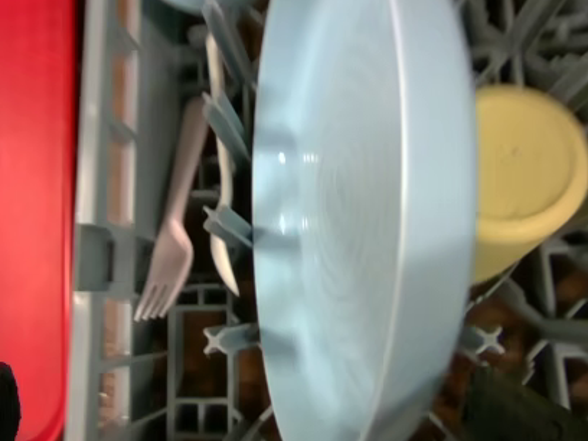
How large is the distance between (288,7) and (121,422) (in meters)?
0.204

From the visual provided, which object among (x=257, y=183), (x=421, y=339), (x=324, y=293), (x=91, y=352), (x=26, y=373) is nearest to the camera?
(x=421, y=339)

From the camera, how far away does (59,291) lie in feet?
0.968

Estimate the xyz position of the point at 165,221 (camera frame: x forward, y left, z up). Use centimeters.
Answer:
(25.4, 7.2, 0.0)

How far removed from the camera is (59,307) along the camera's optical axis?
29.4 cm

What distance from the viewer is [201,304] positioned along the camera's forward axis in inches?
10.58

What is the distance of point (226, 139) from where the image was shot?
0.798 feet

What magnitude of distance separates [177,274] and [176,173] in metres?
0.066

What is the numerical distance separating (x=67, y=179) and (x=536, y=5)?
0.288 metres

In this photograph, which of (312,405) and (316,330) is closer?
(312,405)

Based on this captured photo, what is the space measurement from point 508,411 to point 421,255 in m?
0.030

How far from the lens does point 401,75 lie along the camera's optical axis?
88 millimetres

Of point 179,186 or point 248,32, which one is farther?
point 248,32

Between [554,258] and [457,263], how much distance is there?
203mm

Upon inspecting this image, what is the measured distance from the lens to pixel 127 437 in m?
0.216

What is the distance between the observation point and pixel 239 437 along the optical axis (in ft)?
0.779

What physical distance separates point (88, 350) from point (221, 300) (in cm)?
9.6

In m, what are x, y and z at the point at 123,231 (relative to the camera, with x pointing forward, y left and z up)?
(0.222, 0.084, -0.005)

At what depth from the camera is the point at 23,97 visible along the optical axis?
325 mm

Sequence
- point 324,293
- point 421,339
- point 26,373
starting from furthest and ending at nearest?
point 26,373, point 324,293, point 421,339

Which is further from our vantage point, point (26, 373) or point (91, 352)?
point (26, 373)

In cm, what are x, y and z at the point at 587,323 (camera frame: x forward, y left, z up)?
(22.7, -13.1, -4.7)

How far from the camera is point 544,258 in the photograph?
25.9cm
